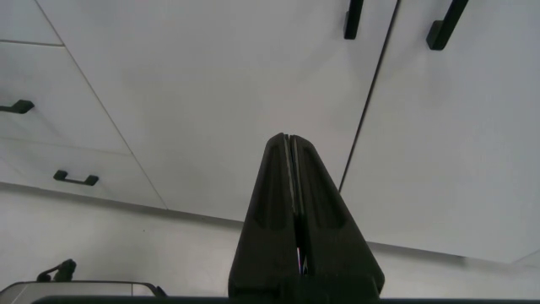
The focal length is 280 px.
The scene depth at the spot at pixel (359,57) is 11.9 in.
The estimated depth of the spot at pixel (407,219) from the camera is 20.5 in.
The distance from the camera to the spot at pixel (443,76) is 11.7 in.
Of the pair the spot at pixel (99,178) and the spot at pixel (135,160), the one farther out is the spot at pixel (99,178).
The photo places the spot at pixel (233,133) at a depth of 16.9 in.
